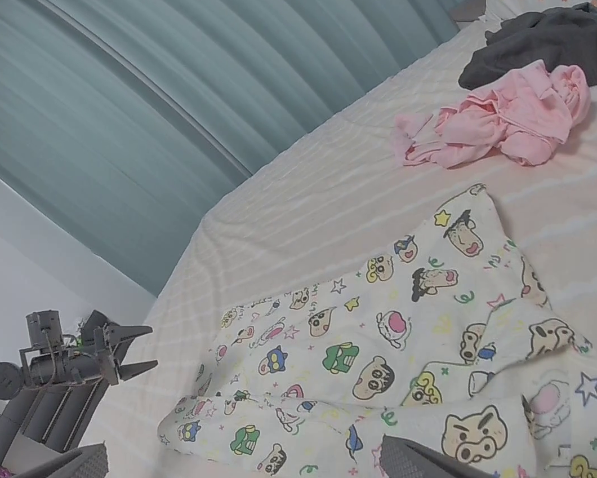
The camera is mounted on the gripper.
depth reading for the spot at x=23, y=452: 1.10 m.
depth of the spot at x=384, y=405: 0.26 m.
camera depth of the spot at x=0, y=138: 1.53 m.
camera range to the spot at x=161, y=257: 2.20 m.
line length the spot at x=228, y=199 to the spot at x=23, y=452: 2.31 m.
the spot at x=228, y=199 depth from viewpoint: 1.53 m.
